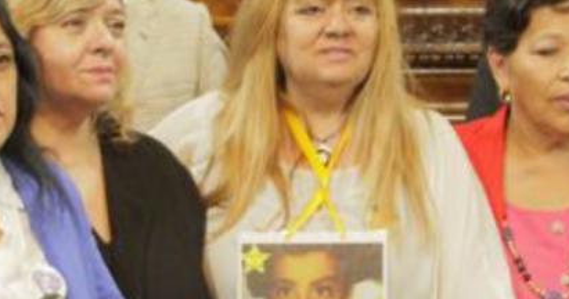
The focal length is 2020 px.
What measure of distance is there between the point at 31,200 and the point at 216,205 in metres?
0.46

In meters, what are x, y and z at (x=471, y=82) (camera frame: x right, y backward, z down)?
(0.50, -5.38, -0.18)

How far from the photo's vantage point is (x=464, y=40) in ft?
17.9

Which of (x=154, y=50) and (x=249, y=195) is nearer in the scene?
(x=249, y=195)

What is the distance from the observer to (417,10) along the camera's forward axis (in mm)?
5508

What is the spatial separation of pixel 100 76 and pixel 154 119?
0.94m

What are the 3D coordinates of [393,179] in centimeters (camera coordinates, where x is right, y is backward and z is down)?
(17, -321, 5)

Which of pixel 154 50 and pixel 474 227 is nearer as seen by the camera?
pixel 474 227

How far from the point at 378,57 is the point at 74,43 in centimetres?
51

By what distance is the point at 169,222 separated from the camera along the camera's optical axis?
315 centimetres

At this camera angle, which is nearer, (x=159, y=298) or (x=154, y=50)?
(x=159, y=298)

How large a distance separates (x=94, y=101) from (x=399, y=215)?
510mm

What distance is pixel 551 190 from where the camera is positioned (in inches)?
132

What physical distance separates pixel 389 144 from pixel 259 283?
34 cm

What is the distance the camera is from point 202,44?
4154 mm

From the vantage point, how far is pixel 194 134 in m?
3.33

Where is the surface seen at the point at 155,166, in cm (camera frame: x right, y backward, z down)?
(-20, -319, 3)

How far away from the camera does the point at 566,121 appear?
10.9 feet

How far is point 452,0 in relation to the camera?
5.58 meters

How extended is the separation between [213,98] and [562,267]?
2.10 feet

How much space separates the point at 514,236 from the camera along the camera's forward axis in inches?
131
